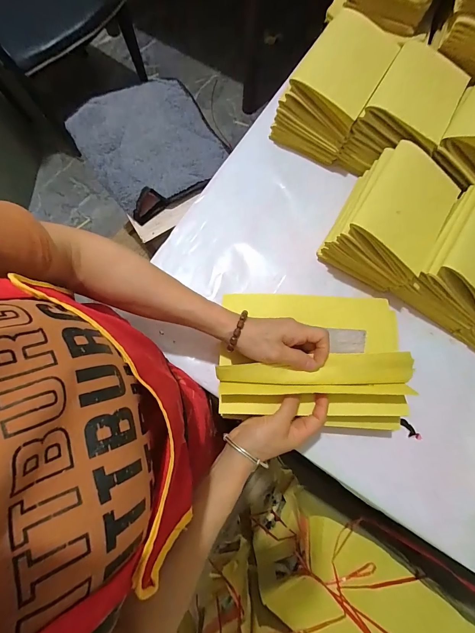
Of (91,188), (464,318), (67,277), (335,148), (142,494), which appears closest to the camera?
(142,494)

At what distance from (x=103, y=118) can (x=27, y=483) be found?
0.88 metres

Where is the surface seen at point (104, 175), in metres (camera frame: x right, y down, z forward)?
(-0.318, -0.338, 0.724)

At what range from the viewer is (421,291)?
41.9 cm

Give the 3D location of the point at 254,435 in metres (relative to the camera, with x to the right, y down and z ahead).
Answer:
(0.019, 0.133, 0.338)

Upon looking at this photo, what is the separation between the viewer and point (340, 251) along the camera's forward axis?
17.21 inches

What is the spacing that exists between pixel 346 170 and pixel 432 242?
204 mm

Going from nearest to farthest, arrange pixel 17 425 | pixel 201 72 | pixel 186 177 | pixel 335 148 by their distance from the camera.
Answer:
pixel 17 425 < pixel 335 148 < pixel 186 177 < pixel 201 72

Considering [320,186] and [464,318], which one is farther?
[320,186]

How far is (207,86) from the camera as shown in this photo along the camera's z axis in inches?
67.26

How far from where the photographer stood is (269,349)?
1.103 feet

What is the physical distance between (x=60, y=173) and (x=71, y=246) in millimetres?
1572

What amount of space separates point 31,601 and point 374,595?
800 millimetres

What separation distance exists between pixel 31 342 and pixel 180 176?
67.2 centimetres

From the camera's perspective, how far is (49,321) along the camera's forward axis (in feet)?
0.58

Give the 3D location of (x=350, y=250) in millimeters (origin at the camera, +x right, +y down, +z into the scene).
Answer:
(157, -92, 422)

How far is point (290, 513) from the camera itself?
0.82m

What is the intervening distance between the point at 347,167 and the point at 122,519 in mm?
557

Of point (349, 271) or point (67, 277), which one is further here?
point (349, 271)

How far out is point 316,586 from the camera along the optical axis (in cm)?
63.5

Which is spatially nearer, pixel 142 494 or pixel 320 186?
pixel 142 494

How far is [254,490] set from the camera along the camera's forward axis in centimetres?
115.4

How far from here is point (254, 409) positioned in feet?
1.22
